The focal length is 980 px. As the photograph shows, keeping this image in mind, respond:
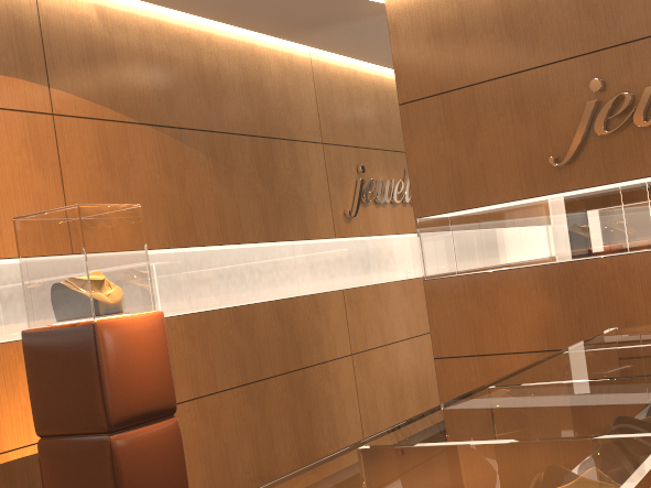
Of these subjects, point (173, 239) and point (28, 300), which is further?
point (173, 239)

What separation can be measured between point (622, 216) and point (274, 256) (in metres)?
2.52

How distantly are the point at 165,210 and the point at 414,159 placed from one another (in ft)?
5.31

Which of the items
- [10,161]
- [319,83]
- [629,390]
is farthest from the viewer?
[319,83]

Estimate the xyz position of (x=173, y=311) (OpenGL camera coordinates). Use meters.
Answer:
(-0.90, -0.40, -5.87)

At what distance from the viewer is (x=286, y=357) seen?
6.82 meters

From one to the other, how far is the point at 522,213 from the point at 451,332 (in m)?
0.92

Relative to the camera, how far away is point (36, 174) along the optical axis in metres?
5.11

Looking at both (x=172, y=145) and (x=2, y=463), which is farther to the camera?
(x=172, y=145)

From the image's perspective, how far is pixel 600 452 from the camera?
140 cm

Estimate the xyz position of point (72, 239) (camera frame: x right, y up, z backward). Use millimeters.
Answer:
(-1087, 17, -4270)

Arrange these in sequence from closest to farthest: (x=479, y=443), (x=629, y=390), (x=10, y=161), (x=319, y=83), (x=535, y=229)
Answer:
1. (x=479, y=443)
2. (x=629, y=390)
3. (x=10, y=161)
4. (x=535, y=229)
5. (x=319, y=83)

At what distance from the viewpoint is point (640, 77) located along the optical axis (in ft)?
17.4

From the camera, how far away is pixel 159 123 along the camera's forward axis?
6003 mm

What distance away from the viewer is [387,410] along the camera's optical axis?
26.1ft

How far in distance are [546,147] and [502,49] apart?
2.17 feet

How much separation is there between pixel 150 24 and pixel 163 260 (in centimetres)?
145

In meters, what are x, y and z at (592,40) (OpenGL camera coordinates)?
(1.50, 1.14, -5.47)

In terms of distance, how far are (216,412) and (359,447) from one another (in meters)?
4.46

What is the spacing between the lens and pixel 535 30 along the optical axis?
569 centimetres

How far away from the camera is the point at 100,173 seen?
5.51m

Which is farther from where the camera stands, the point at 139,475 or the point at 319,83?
the point at 319,83

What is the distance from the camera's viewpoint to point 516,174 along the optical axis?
19.1 feet
